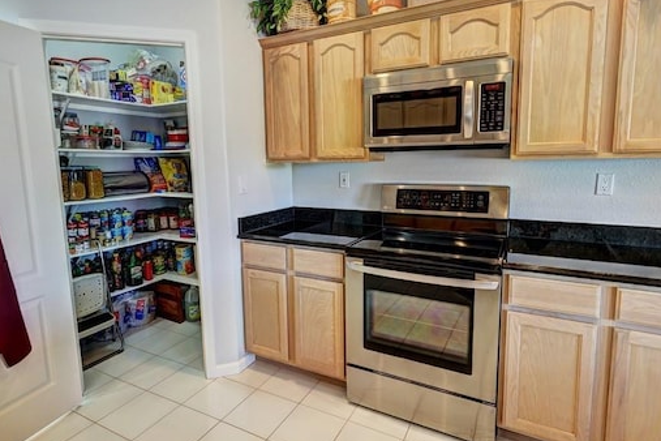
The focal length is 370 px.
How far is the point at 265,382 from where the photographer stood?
94.7 inches

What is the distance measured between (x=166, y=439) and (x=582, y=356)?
2011 mm

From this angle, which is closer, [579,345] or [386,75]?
[579,345]

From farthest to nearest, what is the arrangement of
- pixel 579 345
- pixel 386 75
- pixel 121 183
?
pixel 121 183 → pixel 386 75 → pixel 579 345

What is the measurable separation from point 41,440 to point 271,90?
2.33 meters

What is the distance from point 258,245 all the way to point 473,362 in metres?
1.38

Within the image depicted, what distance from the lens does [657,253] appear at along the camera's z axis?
5.70ft

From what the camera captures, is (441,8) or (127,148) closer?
(441,8)

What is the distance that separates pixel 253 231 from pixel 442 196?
1.23 metres

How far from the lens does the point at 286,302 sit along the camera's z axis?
7.63ft

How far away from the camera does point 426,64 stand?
6.37 feet

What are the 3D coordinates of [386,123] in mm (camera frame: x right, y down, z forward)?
(321, -556, 2067)

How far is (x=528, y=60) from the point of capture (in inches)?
67.7

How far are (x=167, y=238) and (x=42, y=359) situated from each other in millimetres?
1141

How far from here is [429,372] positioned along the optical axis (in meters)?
1.88

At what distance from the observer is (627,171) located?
1.83 meters

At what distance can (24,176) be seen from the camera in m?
1.83

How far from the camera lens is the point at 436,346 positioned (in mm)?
1872

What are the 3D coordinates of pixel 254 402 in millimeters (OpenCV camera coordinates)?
(-442, 1062, 2215)

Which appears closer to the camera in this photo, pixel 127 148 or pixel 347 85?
pixel 347 85

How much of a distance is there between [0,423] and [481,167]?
2.80 m

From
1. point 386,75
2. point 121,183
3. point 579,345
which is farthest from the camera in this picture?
point 121,183

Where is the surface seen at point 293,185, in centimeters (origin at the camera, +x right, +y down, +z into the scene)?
(-28, -27, 285)
